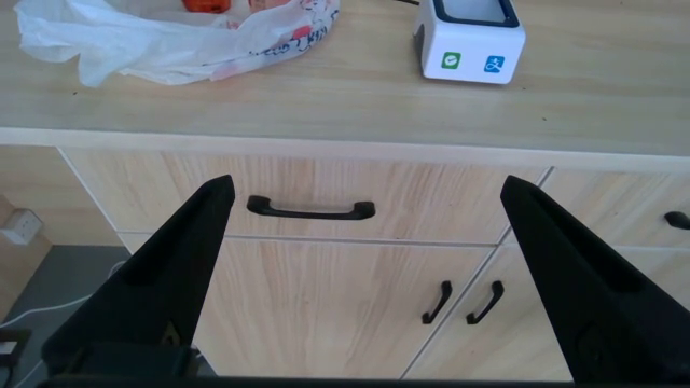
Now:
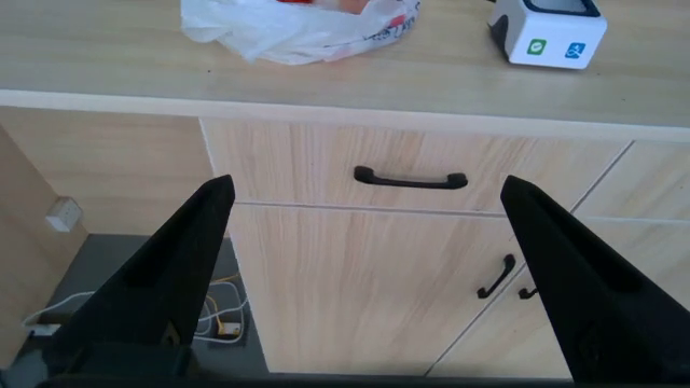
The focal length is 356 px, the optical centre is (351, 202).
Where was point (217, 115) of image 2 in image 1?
[76, 145]
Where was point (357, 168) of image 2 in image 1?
[251, 198]
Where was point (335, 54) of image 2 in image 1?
[219, 72]
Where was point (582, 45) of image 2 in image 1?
[501, 59]
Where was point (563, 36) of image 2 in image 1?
[478, 48]
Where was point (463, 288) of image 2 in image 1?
[405, 312]
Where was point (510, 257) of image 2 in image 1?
[447, 283]
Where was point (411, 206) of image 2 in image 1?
[323, 235]
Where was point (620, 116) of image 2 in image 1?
[536, 140]
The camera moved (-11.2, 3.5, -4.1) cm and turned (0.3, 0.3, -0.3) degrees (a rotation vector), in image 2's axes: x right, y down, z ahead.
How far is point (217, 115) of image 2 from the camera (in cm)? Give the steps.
Match in image 1: (76, 145)
Lens distortion: too large to triangulate
Depth by eye ≈ 34.6 cm
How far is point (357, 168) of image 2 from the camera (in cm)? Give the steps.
Match in image 1: (251, 198)
Lens distortion: small
Without the rotation = (251, 198) rotated by (-0.3, -0.3, 0.3) degrees = (249, 199)
Disparity in x = 249 − 357 = -108 px
Pixels from centre = 249 − 351 = -102 px
Depth = (focal length × move right − pixels from centre × move ahead) / disparity = (356 × (-11.2) − (-102) × (-4.1)) / (-108) = (-3987.2 − 418.2) / (-108) = -4405.4 / (-108) = 40.8 cm
